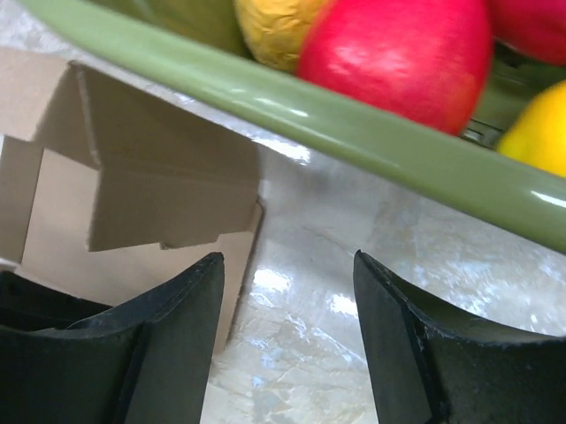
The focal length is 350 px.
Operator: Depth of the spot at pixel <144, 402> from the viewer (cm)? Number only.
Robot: 7.1
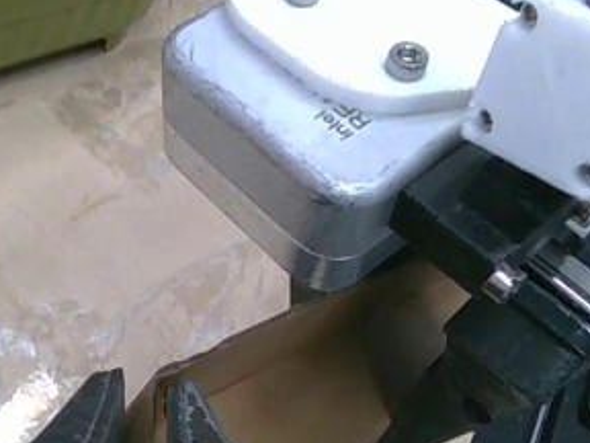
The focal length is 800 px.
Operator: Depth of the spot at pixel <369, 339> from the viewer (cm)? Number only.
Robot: 22.8
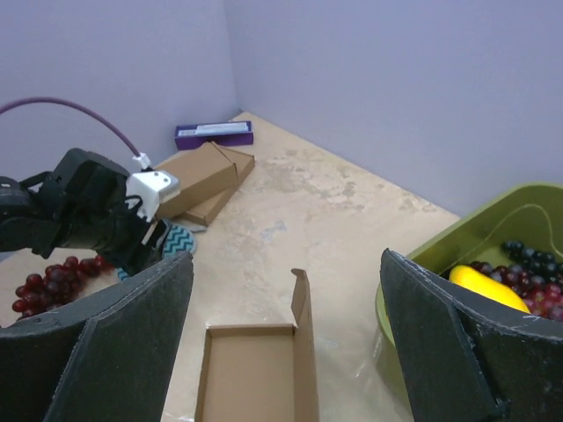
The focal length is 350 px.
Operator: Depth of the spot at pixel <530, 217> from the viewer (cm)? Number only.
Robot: 54.4
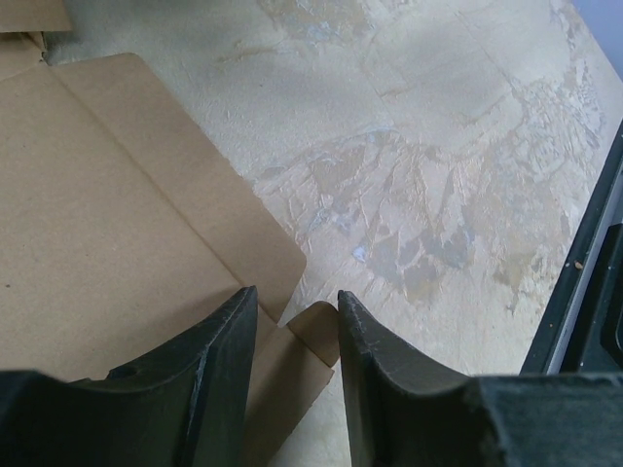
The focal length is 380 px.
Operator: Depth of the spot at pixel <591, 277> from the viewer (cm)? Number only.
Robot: 30.0
